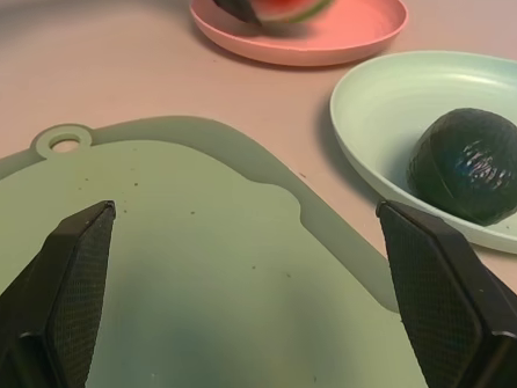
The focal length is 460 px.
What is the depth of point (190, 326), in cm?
19.1
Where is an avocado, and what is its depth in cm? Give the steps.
Location: (473, 166)
Edges: (453, 215), (497, 115)
Apparent size = √((497 − 453)² + (215 − 115)²) = 109 px
True size ≈ 5.4 cm
Depth = focal length × true size ÷ apparent size = 460 × 5.4 ÷ 109 = 22.8 cm
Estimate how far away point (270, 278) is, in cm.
20.9
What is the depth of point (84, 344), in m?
0.10
